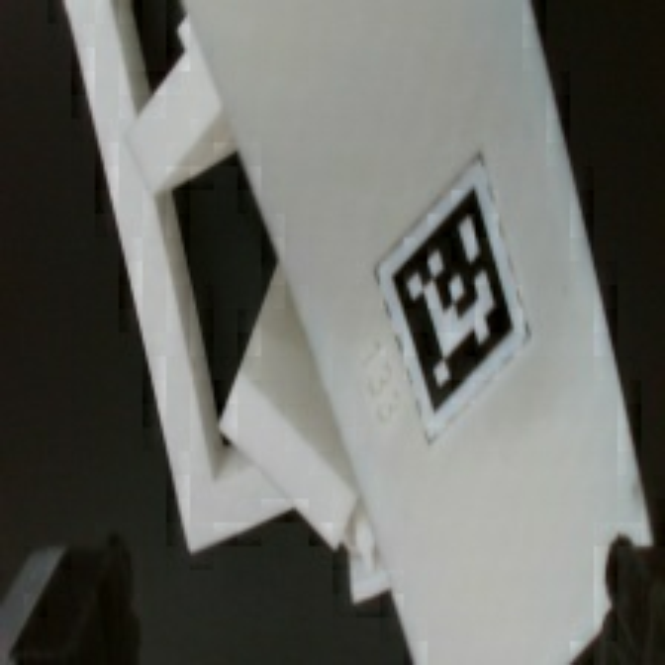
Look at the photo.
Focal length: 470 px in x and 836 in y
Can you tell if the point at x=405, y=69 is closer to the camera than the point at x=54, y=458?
yes

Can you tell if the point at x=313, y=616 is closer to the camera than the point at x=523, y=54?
no

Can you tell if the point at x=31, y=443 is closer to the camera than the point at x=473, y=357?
no

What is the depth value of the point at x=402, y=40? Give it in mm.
Maybe 88 mm.

